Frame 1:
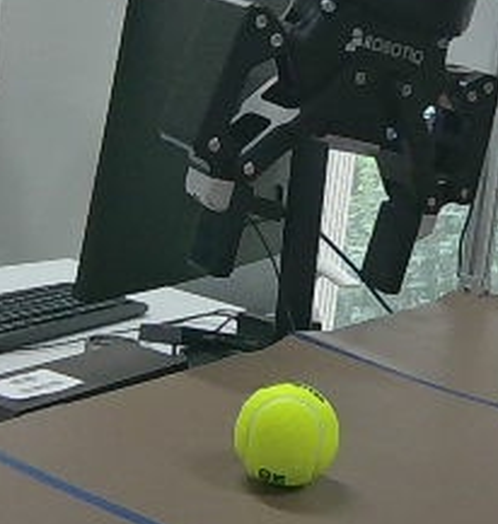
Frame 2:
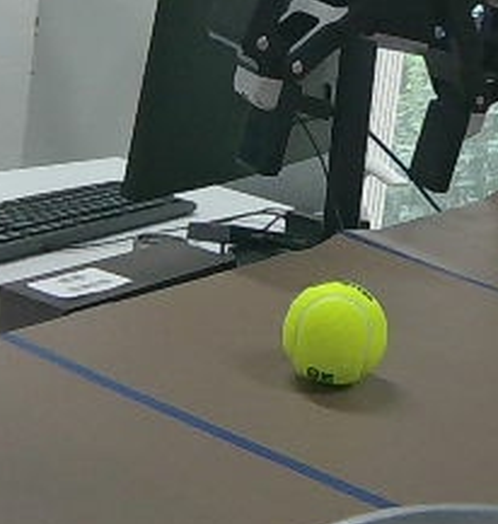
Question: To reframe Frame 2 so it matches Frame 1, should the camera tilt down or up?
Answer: Up.

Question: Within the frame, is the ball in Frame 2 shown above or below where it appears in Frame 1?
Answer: Above.

